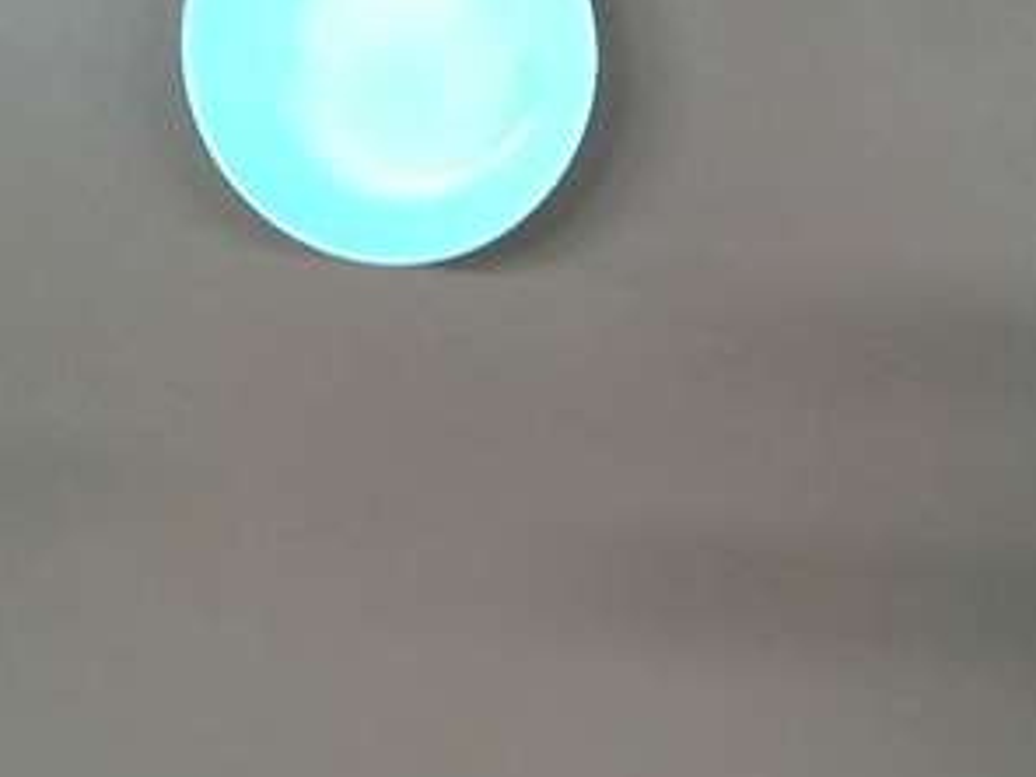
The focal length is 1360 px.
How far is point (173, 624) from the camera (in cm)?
49.0
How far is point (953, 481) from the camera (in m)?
0.47
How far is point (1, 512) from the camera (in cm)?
48.1
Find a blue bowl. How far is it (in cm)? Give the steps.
Position in the image: (390, 15)
Opposite edges: (183, 50), (596, 50)
Apparent span = 596 - 183 = 413 px
True span ~ 12.3 cm
Depth = focal length * true span / apparent span = 1360 * 12.3 / 413 = 40.5 cm
